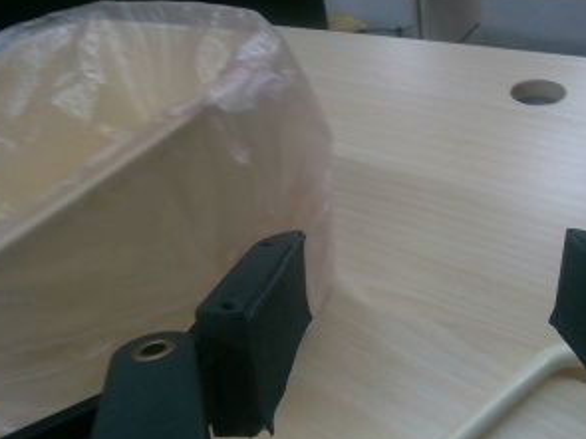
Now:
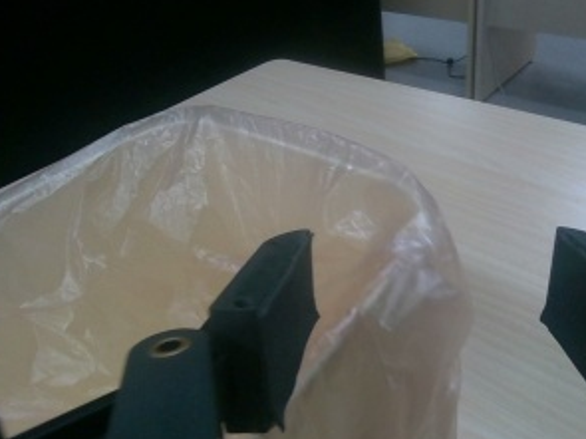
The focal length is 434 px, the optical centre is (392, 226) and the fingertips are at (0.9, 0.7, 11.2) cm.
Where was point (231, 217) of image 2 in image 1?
[127, 94]
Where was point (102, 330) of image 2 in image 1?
[19, 201]
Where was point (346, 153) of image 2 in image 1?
[211, 13]
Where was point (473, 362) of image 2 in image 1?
[378, 235]
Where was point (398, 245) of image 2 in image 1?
[239, 56]
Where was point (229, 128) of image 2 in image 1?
[119, 19]
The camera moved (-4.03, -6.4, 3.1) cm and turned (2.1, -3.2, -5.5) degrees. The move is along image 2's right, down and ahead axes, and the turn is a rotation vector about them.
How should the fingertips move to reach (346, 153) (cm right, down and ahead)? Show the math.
Same point in image 1: (211, 13)
Lens distortion: small
Corrected for the turn = (211, 13) rotated by (-2.1, 3.2, 5.5) degrees = (261, 22)
Shift in y = 22 - 153 = -131 px
Pixels from centre = 22 - 226 = -204 px
Depth = (focal length * move down - pixels from centre * move ahead) / shift = (434 * (-6.4) - (-204) * 3.1) / (-131) = (-2777.6 - (-632.4)) / (-131) = -2145.2 / (-131) = 16.4 cm
Right of the camera = (x - centre x) * depth / focal length = (346 - 392) * 16.4 / 434 = -1.7 cm
Down from the camera = (y - centre y) * depth / focal length = (153 - 226) * 16.4 / 434 = -2.8 cm
From the fingertips = (right, down, depth) - fingertips = (-1.7, -2.8, 16.4) - (0.9, 0.7, 11.2) = (-2.6, -3.5, 5.2) cm
If I closed now, would that point be between the fingertips? no
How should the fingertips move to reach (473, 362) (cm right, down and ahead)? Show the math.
Same point in image 1: (378, 235)
Lens distortion: small
Corrected for the turn = (378, 235) rotated by (-2.1, 3.2, 5.5) degrees = (401, 251)
Shift in y = 251 - 362 = -111 px
Pixels from centre = 251 - 226 = 25 px
Depth = (focal length * move down - pixels from centre * move ahead) / shift = (434 * (-6.4) - 25 * 3.1) / (-111) = (-2777.6 - 77.5) / (-111) = -2855.1 / (-111) = 25.7 cm
Right of the camera = (x - centre x) * depth / focal length = (473 - 392) * 25.7 / 434 = 4.8 cm
Down from the camera = (y - centre y) * depth / focal length = (362 - 226) * 25.7 / 434 = 8.1 cm
From the fingertips = (right, down, depth) - fingertips = (4.8, 8.1, 25.7) - (0.9, 0.7, 11.2) = (3.9, 7.4, 14.5) cm
If I closed now, would that point be between the fingertips? no
